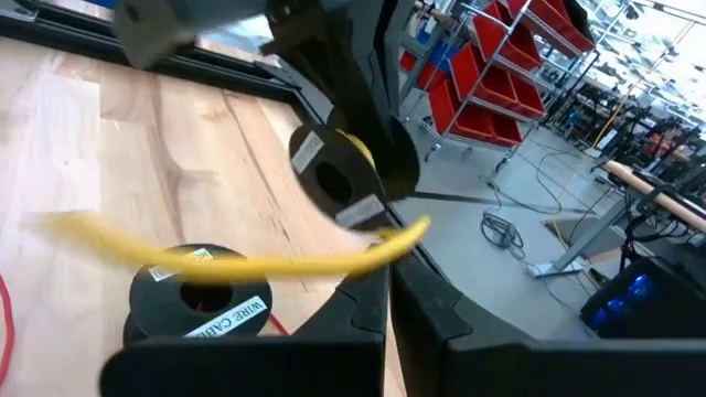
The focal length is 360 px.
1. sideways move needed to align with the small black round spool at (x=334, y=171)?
2.0 cm to the left
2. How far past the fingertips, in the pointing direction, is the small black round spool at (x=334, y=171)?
7.6 cm
